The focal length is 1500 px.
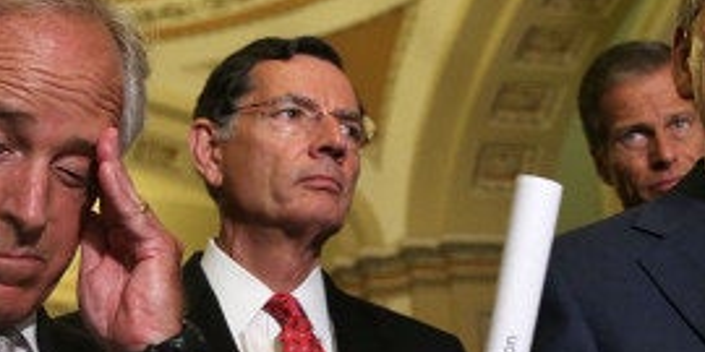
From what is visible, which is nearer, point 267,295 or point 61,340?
point 61,340

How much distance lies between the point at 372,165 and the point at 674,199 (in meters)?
7.74

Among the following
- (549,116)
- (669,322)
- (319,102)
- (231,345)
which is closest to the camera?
(669,322)

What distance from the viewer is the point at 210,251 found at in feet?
7.75

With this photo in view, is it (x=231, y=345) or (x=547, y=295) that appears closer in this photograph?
(x=547, y=295)

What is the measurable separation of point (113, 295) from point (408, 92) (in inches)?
303

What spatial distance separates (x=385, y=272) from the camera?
9.16 m

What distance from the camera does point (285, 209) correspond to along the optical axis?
7.81 feet

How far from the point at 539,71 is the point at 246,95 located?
6292 mm

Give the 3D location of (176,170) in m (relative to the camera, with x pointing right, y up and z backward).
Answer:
(-1.18, 0.03, -10.25)

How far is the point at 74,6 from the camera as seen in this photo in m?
1.59

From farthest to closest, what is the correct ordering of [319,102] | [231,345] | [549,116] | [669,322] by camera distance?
[549,116] → [319,102] → [231,345] → [669,322]

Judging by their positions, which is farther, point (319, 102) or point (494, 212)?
point (494, 212)

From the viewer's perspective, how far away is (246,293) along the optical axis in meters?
2.27

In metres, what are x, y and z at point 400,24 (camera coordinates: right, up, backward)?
(0.29, 0.90, -8.96)

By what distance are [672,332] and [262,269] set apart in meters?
1.01

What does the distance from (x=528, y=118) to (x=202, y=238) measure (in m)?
2.96

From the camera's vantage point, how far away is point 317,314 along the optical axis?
2286 millimetres

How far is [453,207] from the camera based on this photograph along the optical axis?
30.0 feet

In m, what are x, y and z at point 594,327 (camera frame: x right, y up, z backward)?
(0.23, -0.15, -1.44)

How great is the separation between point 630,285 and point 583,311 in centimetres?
6

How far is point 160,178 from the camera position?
1035cm

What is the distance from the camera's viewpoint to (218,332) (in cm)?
212
